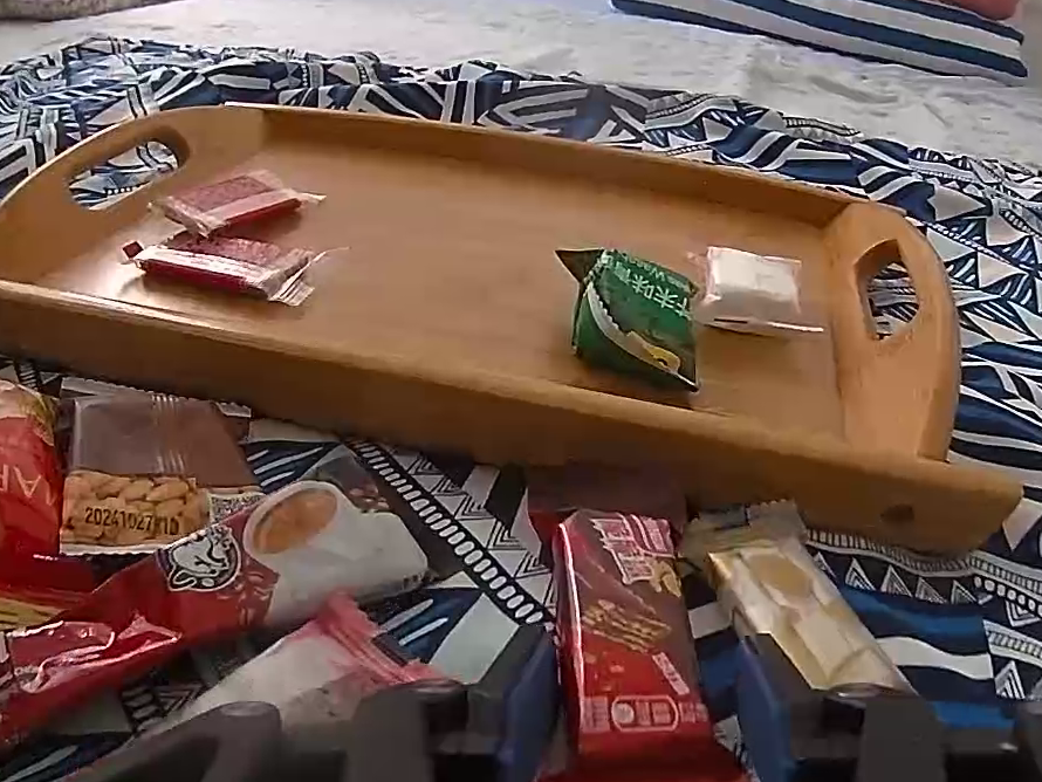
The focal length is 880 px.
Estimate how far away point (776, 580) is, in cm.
18.7
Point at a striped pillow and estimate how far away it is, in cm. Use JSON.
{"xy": [864, 20], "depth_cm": 118.6}
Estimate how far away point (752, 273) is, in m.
0.316
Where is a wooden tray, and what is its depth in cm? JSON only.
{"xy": [480, 300], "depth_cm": 30.5}
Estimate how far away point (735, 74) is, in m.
0.830
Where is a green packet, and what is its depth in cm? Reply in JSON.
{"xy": [636, 304], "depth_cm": 27.4}
